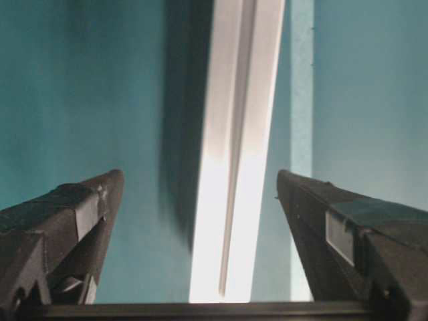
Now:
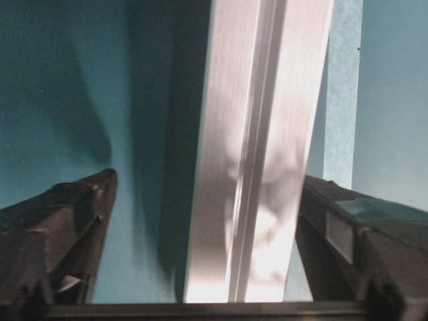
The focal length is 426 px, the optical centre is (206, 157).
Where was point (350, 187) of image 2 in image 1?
[311, 161]
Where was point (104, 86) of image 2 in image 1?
[139, 93]
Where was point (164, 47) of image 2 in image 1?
[180, 66]
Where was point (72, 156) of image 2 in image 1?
[116, 142]
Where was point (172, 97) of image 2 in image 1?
[185, 100]
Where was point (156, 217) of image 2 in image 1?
[174, 185]
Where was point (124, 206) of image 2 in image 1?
[152, 177]
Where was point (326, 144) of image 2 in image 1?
[293, 131]
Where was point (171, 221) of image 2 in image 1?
[185, 188]
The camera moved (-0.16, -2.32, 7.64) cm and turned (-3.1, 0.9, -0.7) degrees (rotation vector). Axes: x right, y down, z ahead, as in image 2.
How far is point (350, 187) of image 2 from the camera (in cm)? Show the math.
Same point in image 1: (311, 161)
Lens distortion: small
Corrected for the turn = (311, 161) rotated by (3.1, -0.9, 0.7) degrees = (304, 139)
Shift in y = 139 − 187 = -48 px
Pixels from centre = 139 − 157 = -18 px
Depth = (focal length × move down − pixels from centre × move ahead) / shift = (426 × (-2.32) − (-18) × 7.64) / (-48) = (-988.32 − (-137.52)) / (-48) = -850.8 / (-48) = 17.7 cm
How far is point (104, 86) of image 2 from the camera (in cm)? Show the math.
Same point in image 1: (139, 93)
Lens distortion: small
Corrected for the turn = (139, 93) rotated by (3.1, -0.9, 0.7) degrees = (132, 68)
Shift in x = 132 − 104 = 28 px
Pixels from centre = 132 − 206 = -74 px
Depth = (focal length × move right − pixels from centre × move ahead) / shift = (426 × (-0.16) − (-74) × 7.64) / 28 = (-68.16 − (-565.36)) / 28 = 497.2 / 28 = 17.8 cm
